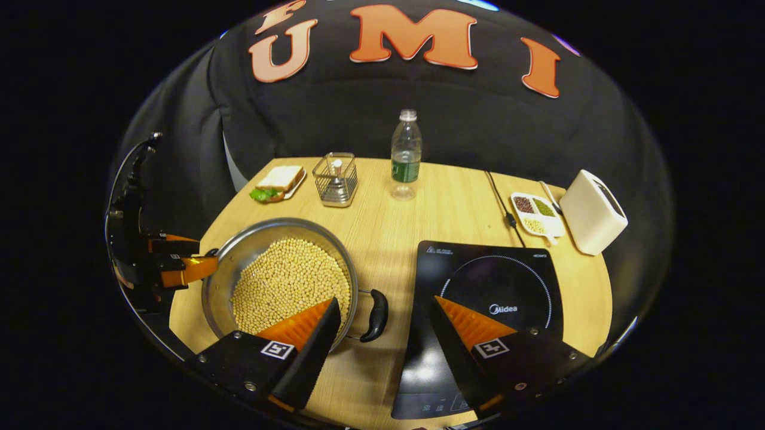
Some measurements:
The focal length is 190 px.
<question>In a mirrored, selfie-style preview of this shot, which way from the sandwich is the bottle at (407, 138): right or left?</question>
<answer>left</answer>
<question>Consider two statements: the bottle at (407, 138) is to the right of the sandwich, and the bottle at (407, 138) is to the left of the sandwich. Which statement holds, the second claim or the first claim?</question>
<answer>the first claim</answer>
